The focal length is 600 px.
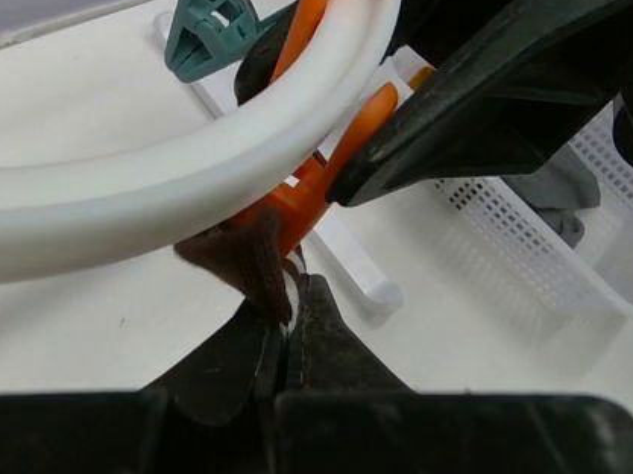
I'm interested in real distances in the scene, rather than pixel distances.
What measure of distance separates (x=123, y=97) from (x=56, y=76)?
0.205ft

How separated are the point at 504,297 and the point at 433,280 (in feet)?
0.266

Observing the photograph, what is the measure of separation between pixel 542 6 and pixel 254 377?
0.083 m

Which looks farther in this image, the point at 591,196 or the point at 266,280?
the point at 591,196

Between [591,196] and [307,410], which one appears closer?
[307,410]

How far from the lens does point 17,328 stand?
1.413 feet

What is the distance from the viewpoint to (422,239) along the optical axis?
60.1 centimetres

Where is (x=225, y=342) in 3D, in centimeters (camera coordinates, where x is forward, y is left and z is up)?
(9.7, 1.5, -1.7)

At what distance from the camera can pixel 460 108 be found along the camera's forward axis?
0.110m

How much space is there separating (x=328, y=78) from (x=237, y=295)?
43.3 cm

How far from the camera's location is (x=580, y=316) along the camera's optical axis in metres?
0.624

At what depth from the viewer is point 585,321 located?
2.046 ft

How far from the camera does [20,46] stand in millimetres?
548

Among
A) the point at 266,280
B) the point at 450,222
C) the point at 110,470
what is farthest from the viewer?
the point at 450,222

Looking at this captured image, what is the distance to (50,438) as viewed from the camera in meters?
0.034

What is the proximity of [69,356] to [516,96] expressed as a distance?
39.8 centimetres

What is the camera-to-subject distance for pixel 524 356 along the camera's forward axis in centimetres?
57.5

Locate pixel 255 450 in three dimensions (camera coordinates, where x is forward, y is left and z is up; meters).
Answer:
(0.063, 0.006, -0.022)

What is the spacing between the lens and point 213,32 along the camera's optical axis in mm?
142

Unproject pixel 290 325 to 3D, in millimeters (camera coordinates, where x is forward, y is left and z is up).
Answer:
(106, 5, -16)

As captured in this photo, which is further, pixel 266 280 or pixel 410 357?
pixel 410 357

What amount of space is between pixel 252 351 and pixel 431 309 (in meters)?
0.487

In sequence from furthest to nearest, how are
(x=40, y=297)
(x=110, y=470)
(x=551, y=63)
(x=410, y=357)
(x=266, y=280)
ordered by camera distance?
1. (x=410, y=357)
2. (x=40, y=297)
3. (x=551, y=63)
4. (x=266, y=280)
5. (x=110, y=470)
